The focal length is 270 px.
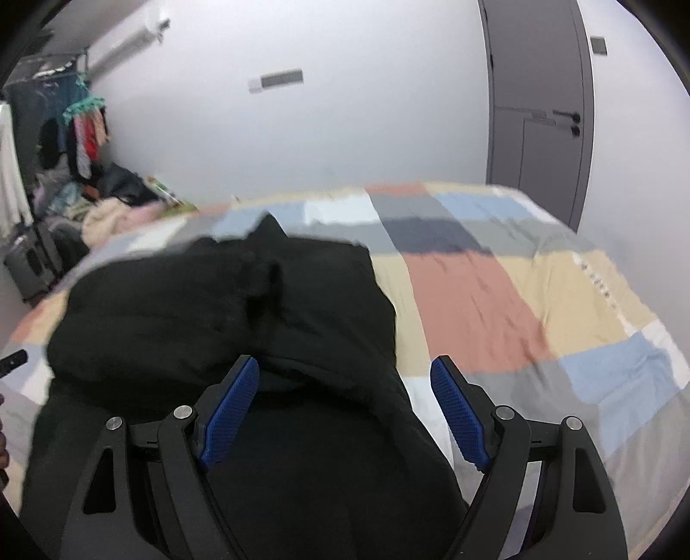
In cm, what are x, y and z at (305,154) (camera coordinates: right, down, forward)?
(-24.7, -85.8, 153.4)

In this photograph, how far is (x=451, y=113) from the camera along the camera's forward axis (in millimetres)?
1351

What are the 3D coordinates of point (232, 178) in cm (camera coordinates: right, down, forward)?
(-76.3, -75.7, 158.8)

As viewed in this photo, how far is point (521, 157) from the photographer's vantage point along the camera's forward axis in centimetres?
114.4

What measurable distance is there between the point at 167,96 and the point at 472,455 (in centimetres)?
217.8

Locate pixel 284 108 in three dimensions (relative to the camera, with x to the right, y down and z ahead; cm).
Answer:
(-36.9, -112.6, 134.6)

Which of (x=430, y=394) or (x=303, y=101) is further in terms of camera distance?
(x=303, y=101)

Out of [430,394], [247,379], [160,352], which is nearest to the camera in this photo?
[247,379]

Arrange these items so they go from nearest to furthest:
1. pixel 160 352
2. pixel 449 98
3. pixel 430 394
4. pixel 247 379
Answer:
pixel 247 379, pixel 160 352, pixel 430 394, pixel 449 98

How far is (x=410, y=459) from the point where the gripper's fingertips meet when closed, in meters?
0.096

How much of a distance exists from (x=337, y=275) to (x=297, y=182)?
1.564m

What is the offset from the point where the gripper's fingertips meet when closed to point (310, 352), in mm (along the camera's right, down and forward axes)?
(-26, 12, 67)

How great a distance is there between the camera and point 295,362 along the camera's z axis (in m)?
0.191

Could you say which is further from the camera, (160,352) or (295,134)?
(295,134)

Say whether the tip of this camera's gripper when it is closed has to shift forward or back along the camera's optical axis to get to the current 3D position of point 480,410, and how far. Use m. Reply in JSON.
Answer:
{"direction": "back", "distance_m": 0.056}

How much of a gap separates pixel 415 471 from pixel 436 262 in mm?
341

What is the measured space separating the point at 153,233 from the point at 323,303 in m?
0.828

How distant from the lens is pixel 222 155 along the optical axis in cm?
148.8

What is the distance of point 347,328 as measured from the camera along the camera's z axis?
22.0 centimetres

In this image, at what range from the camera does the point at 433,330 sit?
12.19 inches

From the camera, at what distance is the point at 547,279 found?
0.355 meters

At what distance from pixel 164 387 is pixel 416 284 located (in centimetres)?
34.4

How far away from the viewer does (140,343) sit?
0.171 m

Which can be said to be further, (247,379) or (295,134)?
(295,134)

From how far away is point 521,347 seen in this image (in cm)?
26.5

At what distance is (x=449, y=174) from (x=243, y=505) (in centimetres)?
192.8

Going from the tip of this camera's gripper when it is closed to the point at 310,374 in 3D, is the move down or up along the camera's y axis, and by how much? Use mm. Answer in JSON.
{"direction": "down", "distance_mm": 27}
